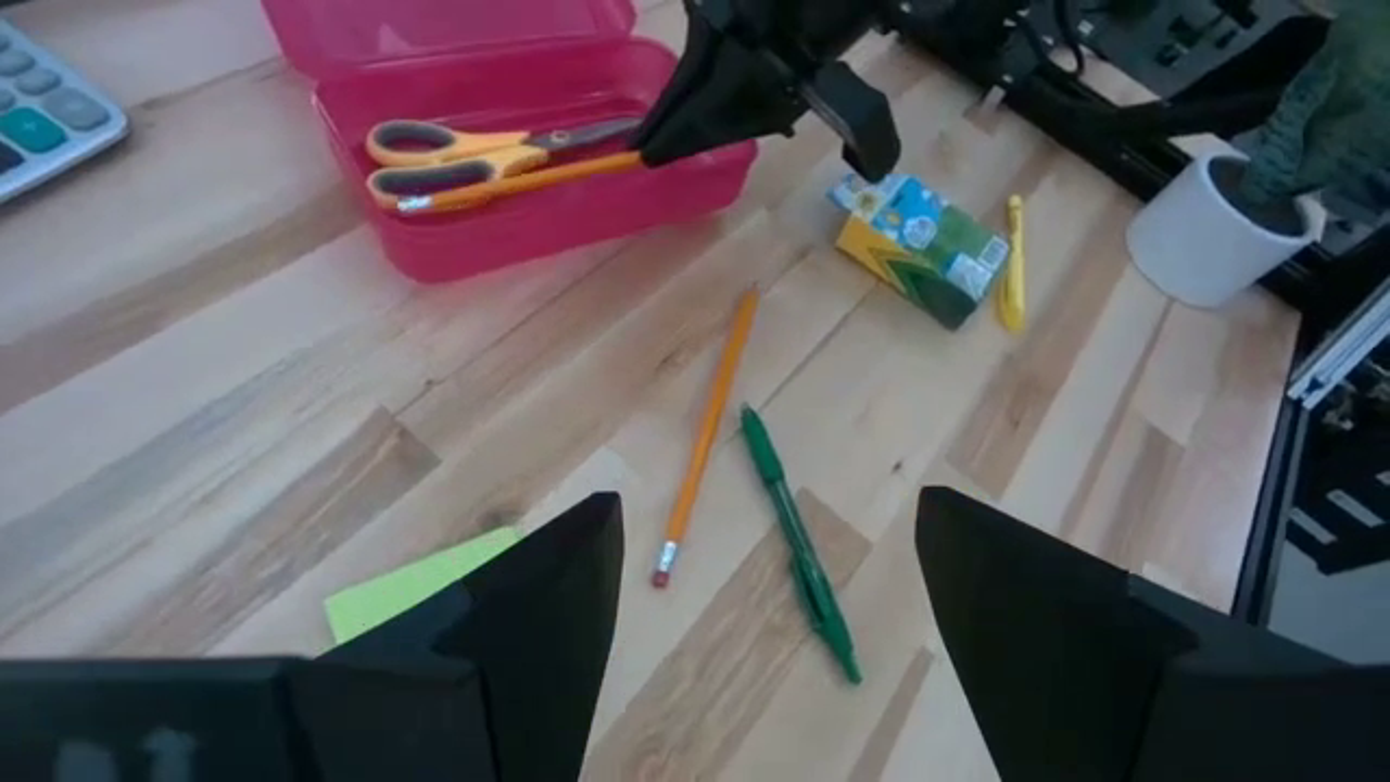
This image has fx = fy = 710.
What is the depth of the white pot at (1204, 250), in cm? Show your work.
Physical span ≈ 9.2 cm
Edge pixels: (1177, 179), (1262, 274)
Apparent span = sqrt((1262 - 1177)^2 + (274 - 179)^2) = 127 px
Depth = focal length * physical span / apparent span = 710 * 9.2 / 127 = 51.4 cm
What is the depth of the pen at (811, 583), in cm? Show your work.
Physical span ≈ 14.0 cm
Edge pixels: (741, 415), (853, 683)
Apparent span = sqrt((853 - 741)^2 + (683 - 415)^2) = 290 px
Depth = focal length * physical span / apparent span = 710 * 14.0 / 290 = 34.3 cm
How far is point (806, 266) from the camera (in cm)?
45.0
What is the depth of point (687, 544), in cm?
33.4
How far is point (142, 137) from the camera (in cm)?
36.6
